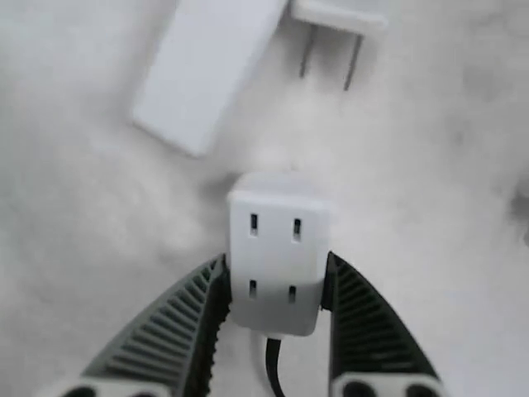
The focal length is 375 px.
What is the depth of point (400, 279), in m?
0.125
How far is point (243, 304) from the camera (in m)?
0.113
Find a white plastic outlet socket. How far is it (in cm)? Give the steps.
Location: (277, 236)
Edge pixels: (227, 256), (327, 256)
Size in the image = 327 - 227 = 100 px
True size ≈ 2.8 cm
Distance from the camera = focal length · true size / size in the image = 375 · 2.8 / 100 = 10.5 cm
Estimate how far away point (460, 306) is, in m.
0.131
